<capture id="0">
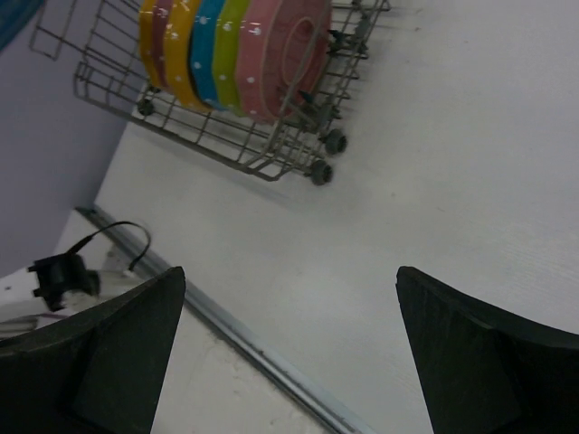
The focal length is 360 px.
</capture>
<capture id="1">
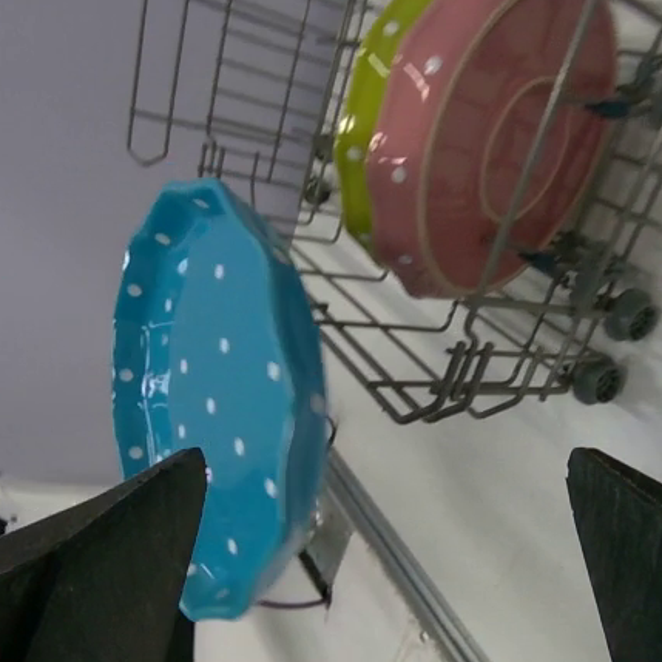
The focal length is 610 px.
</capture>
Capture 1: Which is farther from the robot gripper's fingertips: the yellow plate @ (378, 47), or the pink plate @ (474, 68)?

the yellow plate

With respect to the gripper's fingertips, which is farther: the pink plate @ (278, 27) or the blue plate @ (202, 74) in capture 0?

the blue plate

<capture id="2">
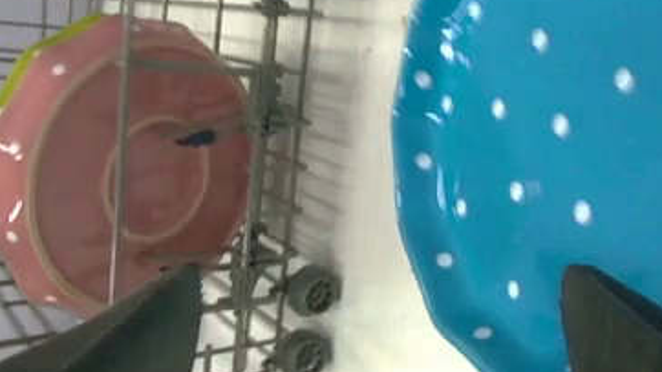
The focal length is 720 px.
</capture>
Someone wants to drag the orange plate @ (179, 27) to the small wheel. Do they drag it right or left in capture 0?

right

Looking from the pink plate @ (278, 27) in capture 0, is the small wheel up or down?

down

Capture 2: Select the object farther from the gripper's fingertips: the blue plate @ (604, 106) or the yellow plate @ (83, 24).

the yellow plate

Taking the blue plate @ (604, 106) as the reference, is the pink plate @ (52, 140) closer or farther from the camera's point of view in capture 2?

farther

